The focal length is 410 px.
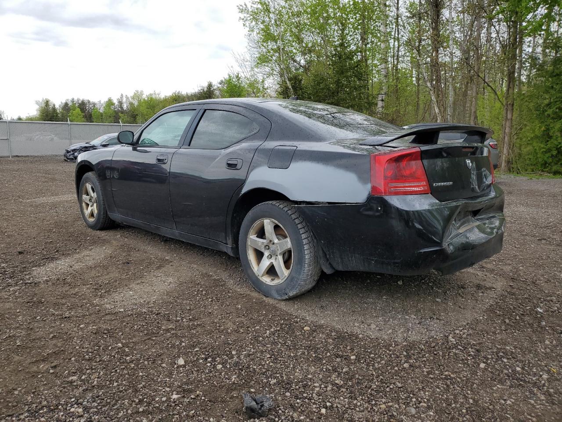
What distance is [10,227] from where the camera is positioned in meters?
5.61

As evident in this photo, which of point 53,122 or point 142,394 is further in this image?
point 53,122

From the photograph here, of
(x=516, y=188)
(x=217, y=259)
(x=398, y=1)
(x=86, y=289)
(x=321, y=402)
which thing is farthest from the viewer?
(x=398, y=1)

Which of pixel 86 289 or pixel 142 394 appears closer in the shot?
pixel 142 394

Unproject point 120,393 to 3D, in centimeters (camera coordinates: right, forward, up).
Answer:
(-82, 208, -92)

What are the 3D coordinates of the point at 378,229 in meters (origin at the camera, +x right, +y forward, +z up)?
(0.61, 2.58, -0.11)

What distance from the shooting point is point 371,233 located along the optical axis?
262 centimetres

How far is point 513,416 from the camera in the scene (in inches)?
75.0

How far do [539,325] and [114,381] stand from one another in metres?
2.71

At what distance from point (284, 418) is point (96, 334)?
1435 mm

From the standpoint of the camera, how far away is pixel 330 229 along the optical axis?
2.78 m

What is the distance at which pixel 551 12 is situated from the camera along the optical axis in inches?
527

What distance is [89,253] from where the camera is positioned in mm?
4402

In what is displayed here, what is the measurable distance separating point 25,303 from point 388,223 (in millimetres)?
2756

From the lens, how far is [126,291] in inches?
133

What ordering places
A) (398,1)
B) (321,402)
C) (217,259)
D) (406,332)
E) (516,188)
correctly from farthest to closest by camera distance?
(398,1) > (516,188) > (217,259) > (406,332) > (321,402)

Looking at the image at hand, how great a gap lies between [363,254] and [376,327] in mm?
508

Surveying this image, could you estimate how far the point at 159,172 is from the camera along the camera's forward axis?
4.01 m

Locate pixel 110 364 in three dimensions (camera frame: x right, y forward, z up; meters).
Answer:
(-0.97, 2.34, -0.87)

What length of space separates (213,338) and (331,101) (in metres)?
14.0

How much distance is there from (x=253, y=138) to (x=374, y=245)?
4.48 feet

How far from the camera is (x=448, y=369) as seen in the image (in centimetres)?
228

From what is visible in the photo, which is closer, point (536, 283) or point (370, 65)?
point (536, 283)
